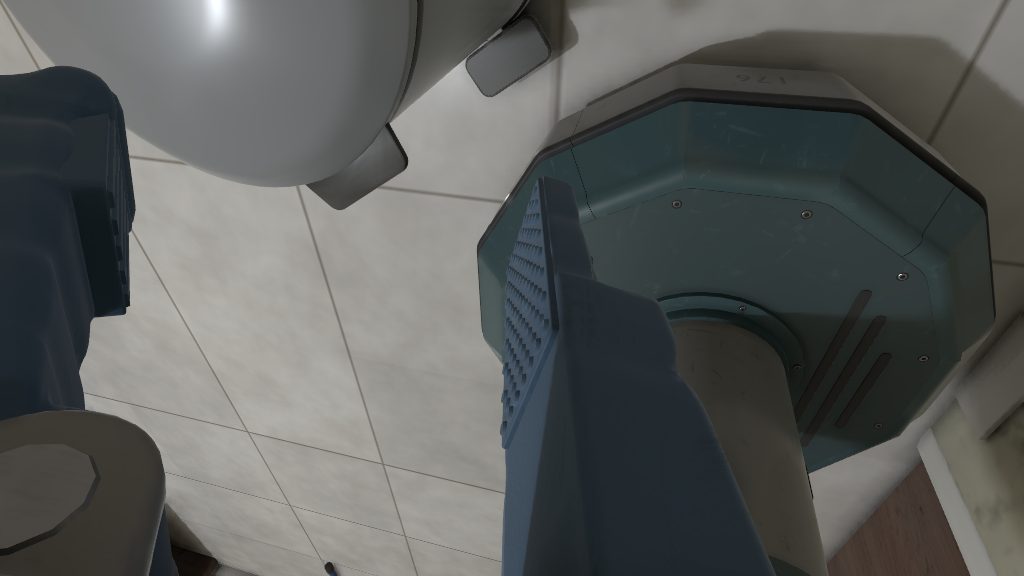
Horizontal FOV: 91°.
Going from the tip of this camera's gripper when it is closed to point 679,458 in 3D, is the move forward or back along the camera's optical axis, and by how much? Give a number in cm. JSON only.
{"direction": "back", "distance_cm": 8.4}

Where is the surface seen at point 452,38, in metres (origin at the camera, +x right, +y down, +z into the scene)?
(-0.038, -0.159, 0.321)

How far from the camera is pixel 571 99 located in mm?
596

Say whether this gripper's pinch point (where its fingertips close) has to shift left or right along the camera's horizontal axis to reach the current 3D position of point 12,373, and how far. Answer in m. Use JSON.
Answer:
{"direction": "left", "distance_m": 0.051}

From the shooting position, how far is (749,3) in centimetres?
49.5

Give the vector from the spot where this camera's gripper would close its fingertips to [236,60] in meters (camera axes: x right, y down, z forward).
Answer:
(-0.134, -0.091, 0.098)

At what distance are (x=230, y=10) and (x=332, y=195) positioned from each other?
11.4 centimetres

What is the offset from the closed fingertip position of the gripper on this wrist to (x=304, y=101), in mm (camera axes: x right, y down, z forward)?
(-108, -77, 112)

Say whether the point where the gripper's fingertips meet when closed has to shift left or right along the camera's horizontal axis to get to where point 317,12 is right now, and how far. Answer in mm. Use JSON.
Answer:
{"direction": "left", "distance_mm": 89}

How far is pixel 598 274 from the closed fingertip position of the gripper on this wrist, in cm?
36.3

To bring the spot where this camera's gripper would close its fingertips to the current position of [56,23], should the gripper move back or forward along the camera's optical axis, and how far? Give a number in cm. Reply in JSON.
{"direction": "forward", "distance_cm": 11.2}

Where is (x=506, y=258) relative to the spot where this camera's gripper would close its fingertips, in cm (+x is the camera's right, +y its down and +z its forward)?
(-0.8, -1.4, 39.8)

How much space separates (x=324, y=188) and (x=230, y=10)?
109 millimetres

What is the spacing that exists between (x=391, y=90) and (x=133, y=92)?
143 mm

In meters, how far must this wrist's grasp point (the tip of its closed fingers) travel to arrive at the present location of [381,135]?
0.171

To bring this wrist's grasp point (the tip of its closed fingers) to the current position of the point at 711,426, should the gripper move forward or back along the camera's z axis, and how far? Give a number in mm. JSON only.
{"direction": "back", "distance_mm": 77}

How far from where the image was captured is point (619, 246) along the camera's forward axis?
1.545 ft

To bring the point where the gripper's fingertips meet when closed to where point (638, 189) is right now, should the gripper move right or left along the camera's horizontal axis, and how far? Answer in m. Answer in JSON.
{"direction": "right", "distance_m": 0.107}

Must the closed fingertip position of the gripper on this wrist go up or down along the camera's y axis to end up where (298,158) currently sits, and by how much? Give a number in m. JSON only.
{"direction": "up", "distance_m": 0.055}

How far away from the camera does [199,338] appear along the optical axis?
1.128 metres
